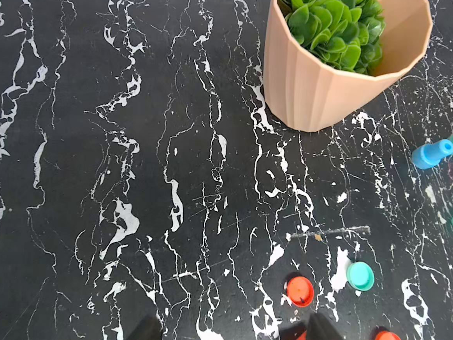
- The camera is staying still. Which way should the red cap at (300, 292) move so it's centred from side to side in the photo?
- Left
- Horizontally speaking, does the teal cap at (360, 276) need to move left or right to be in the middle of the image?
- Left
